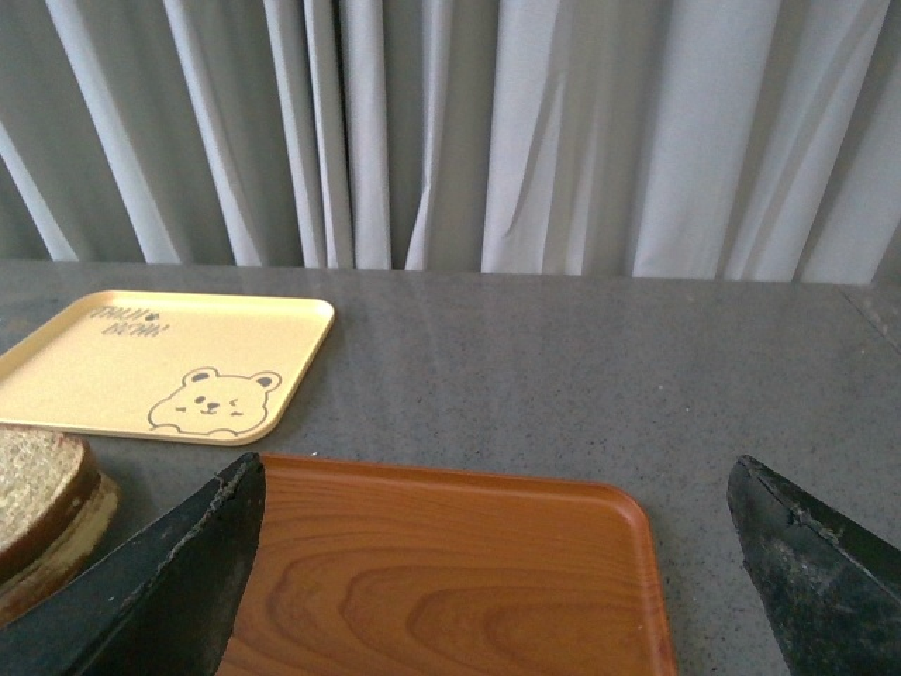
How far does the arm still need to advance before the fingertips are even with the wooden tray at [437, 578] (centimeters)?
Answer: Approx. 15.3 cm.
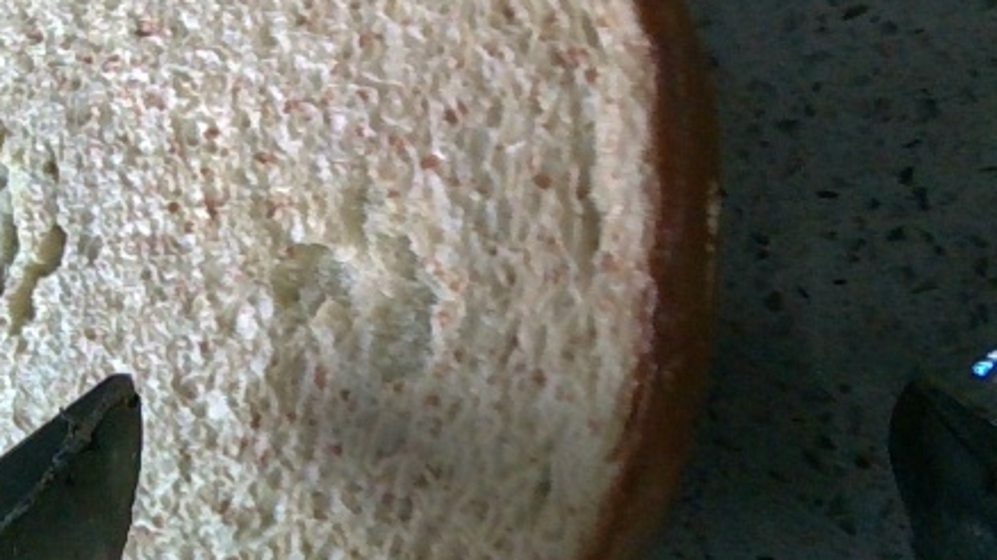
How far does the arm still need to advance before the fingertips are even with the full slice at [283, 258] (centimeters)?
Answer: Approx. 1.6 cm.
